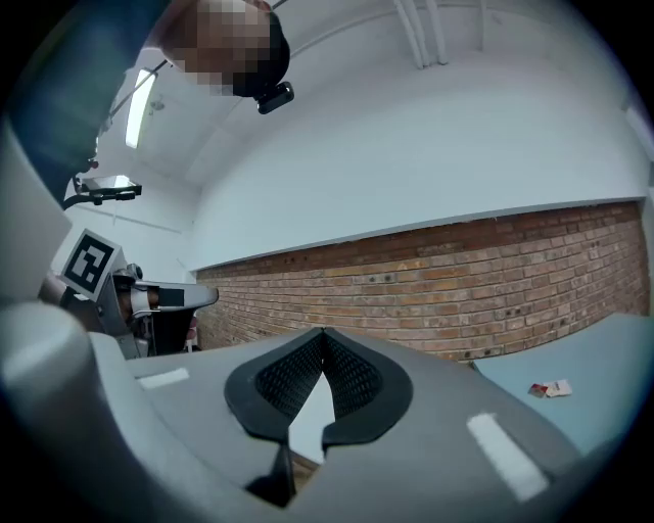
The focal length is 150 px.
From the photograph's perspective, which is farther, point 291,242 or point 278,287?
point 278,287

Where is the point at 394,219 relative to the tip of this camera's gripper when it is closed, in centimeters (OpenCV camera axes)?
(29.8, -22.2, 53.2)

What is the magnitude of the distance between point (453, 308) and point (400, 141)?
0.878 meters

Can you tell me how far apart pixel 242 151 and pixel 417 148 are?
6.591ft

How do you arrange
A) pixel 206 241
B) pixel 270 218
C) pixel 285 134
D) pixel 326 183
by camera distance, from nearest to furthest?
pixel 326 183
pixel 270 218
pixel 285 134
pixel 206 241

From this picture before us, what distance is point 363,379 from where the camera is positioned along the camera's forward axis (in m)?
0.066

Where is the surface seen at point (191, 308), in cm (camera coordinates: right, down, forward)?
(-19.1, 7.2, 16.6)

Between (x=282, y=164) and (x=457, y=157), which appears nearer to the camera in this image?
(x=457, y=157)

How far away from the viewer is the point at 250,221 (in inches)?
46.23

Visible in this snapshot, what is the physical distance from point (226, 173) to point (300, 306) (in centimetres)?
208.2

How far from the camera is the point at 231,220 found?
1.367 m

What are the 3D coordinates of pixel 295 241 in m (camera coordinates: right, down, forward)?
(-0.195, -0.094, 0.895)

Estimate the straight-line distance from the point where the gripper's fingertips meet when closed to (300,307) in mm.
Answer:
927

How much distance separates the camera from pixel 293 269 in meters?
1.053

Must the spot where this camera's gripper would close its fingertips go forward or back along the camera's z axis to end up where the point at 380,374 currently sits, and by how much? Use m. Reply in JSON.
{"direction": "back", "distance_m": 0.049}

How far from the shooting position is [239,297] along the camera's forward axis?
134.8 cm

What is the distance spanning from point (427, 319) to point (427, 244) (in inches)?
13.92

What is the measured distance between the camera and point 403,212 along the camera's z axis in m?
0.624

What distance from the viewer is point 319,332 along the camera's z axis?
9.9cm

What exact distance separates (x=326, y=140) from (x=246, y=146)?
1.356m

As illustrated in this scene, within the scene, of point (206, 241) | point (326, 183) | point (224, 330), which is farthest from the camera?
point (206, 241)

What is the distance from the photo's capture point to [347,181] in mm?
782

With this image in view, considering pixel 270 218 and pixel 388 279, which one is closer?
pixel 388 279

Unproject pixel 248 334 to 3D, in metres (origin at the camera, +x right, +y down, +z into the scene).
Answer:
(-0.718, 0.693, 1.209)

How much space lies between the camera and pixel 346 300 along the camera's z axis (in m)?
0.828

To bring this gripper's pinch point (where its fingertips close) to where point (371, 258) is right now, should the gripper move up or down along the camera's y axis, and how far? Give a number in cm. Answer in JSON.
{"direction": "up", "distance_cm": 4.5}

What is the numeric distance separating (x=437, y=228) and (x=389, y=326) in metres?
0.536
